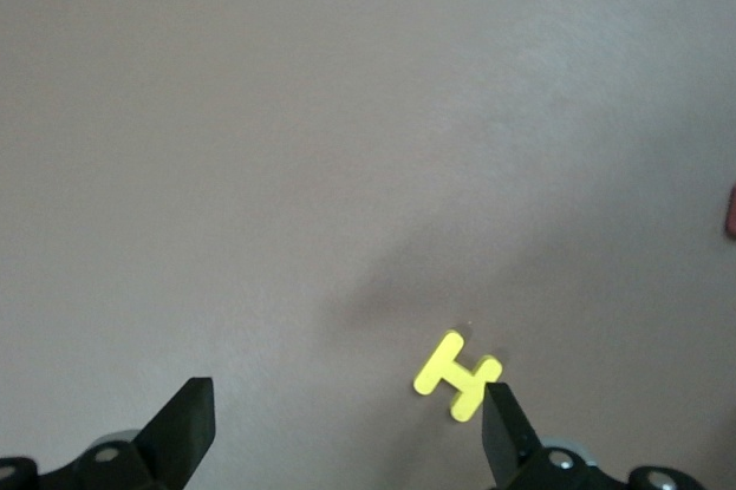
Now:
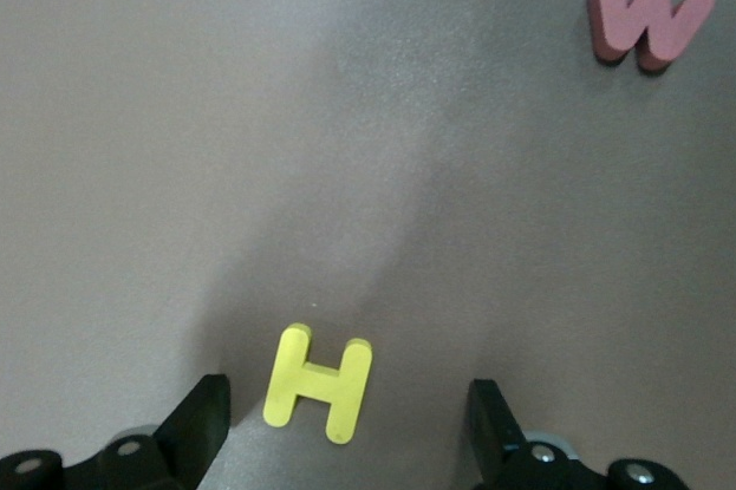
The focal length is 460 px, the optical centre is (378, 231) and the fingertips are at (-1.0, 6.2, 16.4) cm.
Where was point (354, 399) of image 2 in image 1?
[479, 395]
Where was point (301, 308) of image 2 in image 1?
[460, 321]
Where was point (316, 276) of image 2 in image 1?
[472, 301]
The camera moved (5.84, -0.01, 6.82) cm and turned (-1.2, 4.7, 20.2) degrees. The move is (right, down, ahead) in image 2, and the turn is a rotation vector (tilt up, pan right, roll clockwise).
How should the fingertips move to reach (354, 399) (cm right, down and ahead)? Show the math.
Match in image 1: (479, 395)
Lens distortion: small
Without the rotation = (479, 395) rotated by (1.2, -4.7, -20.2) degrees = (487, 344)
Parallax in x = 487 - 354 = 133 px
Pixels from centre = 487 - 378 = 109 px
Depth = (focal length * move right - pixels from centre * move ahead) / parallax = (460 * 5.84 - 109 * 6.82) / 133 = (2686.4 - 743.38) / 133 = 1943.02 / 133 = 14.6 cm
Right of the camera = (x - centre x) * depth / focal length = (354 - 378) * 14.6 / 460 = -0.8 cm
Down from the camera = (y - centre y) * depth / focal length = (399 - 231) * 14.6 / 460 = 5.3 cm
From the fingertips = (right, down, depth) - fingertips = (-0.8, 5.3, 14.6) - (-1.0, 6.2, 16.4) = (0.2, -0.9, -1.8) cm
Would closing now pinch that exact spot? yes
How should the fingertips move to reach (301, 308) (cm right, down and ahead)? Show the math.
Match in image 1: (460, 321)
Lens distortion: small
Without the rotation = (460, 321) rotated by (1.2, -4.7, -20.2) degrees = (446, 283)
Parallax in x = 446 - 301 = 145 px
Pixels from centre = 446 - 378 = 68 px
Depth = (focal length * move right - pixels from centre * move ahead) / parallax = (460 * 5.84 - 68 * 6.82) / 145 = (2686.4 - 463.76) / 145 = 2222.64 / 145 = 15.3 cm
Right of the camera = (x - centre x) * depth / focal length = (301 - 378) * 15.3 / 460 = -2.6 cm
Down from the camera = (y - centre y) * depth / focal length = (308 - 231) * 15.3 / 460 = 2.6 cm
From the fingertips = (right, down, depth) - fingertips = (-2.6, 2.6, 15.3) - (-1.0, 6.2, 16.4) = (-1.6, -3.6, -1.1) cm
Would closing now pinch that exact spot? no
